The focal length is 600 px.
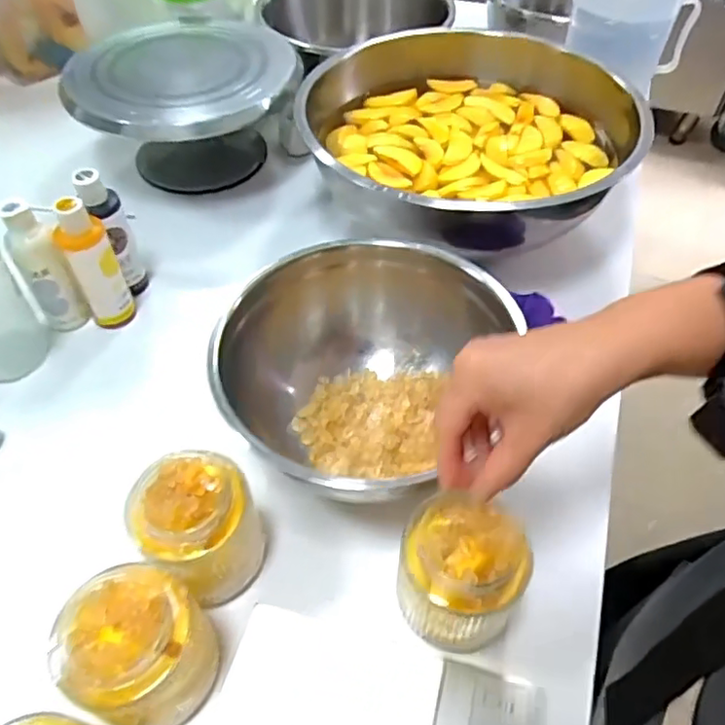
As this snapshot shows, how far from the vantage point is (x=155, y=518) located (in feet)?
1.347

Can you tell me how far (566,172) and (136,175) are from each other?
0.578 metres

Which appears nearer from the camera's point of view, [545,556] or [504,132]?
[545,556]

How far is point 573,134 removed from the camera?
2.445 ft

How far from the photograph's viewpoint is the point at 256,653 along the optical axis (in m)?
0.441

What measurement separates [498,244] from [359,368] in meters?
0.194

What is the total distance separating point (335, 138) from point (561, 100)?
305 millimetres

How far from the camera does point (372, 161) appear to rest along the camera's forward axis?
0.708m

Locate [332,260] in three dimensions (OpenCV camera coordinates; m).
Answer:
(-0.028, -0.096, 0.565)

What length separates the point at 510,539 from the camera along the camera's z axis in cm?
39.3

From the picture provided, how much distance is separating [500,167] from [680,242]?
152.5 cm

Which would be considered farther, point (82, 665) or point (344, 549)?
point (344, 549)

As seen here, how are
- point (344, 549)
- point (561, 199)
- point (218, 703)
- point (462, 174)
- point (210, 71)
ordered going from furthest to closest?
point (210, 71) > point (462, 174) > point (561, 199) > point (344, 549) > point (218, 703)

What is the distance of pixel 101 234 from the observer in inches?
23.56

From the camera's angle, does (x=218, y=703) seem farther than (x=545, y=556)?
No

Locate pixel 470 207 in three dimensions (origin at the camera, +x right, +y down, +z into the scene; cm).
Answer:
(9.9, -14.2, 55.6)

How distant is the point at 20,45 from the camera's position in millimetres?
1016

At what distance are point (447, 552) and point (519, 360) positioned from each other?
0.143m

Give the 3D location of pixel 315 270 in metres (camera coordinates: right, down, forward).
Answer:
(-0.044, -0.086, 0.563)

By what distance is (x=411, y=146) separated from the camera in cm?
73.4

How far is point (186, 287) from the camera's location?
0.730 m

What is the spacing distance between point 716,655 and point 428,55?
760 millimetres

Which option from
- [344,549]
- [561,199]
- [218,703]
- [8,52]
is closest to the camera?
[218,703]
